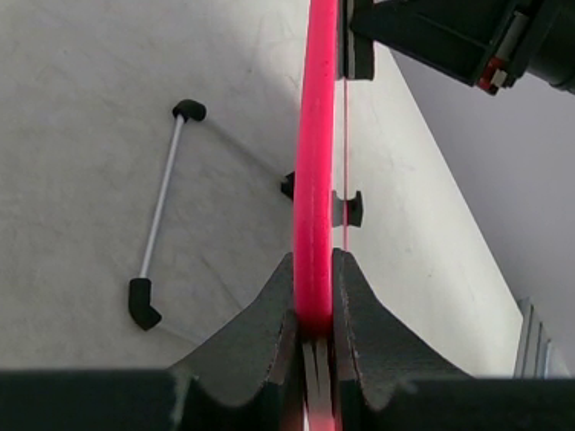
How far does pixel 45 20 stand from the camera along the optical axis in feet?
1.048

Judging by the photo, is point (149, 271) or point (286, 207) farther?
point (286, 207)

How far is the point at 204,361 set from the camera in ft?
0.272

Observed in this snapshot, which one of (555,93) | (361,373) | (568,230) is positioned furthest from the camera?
(568,230)

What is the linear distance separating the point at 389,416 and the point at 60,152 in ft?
0.938

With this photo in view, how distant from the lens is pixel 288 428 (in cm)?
7.8

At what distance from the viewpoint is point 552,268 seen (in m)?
0.832

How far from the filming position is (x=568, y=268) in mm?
824

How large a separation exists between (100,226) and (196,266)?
0.205ft

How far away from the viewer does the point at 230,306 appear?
0.351m

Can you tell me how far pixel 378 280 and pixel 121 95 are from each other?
0.266 m

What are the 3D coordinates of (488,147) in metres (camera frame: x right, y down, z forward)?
(0.278, -0.094, 0.810)

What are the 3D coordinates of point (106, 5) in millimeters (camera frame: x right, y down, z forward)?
(-108, -126, 361)

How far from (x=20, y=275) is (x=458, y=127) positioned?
674 millimetres

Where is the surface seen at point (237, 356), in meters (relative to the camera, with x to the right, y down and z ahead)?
(-0.007, 0.020, 0.085)

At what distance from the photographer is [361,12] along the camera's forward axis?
0.345 m

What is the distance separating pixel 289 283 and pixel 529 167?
758mm

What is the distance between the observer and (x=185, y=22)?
1.378 ft

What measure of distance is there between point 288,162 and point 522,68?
7.52 inches

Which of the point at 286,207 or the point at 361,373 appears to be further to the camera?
the point at 286,207

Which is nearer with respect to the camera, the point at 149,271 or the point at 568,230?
the point at 149,271

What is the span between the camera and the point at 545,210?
80.9 centimetres

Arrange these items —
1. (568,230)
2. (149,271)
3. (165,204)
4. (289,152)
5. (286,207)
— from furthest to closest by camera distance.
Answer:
1. (568,230)
2. (289,152)
3. (286,207)
4. (165,204)
5. (149,271)
